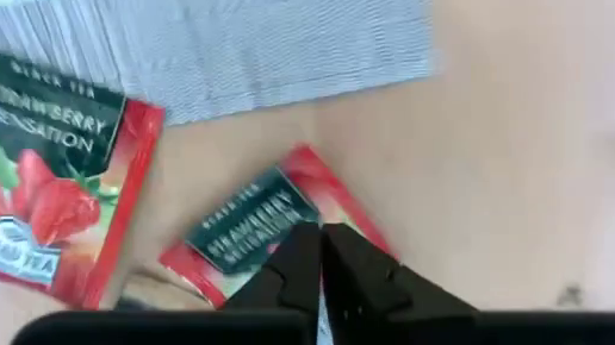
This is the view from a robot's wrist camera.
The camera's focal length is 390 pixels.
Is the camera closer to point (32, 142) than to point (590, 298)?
Yes.
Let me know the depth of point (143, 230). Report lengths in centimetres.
13.5 centimeters.
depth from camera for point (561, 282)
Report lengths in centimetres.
16.4 centimeters.
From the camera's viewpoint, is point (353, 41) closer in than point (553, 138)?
Yes.
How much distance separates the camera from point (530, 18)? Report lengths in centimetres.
12.3 centimeters.
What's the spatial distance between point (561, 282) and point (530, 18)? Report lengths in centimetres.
10.8 centimeters.
